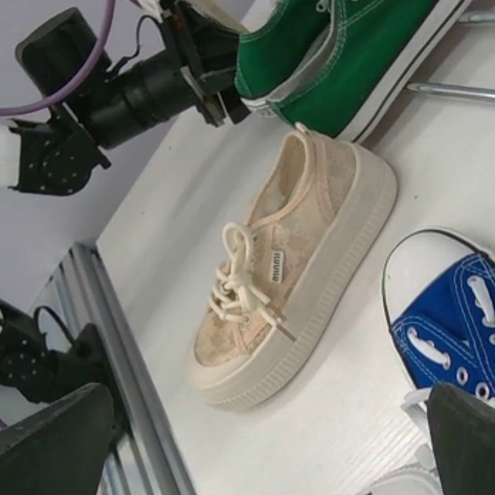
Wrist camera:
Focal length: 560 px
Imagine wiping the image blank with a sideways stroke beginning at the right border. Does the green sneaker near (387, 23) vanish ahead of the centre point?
Yes.
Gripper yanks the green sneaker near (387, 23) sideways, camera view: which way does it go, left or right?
Left.
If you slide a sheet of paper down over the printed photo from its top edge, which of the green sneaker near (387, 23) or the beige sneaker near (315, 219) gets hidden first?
The green sneaker.
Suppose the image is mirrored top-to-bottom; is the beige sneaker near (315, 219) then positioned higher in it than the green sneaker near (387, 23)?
Yes.
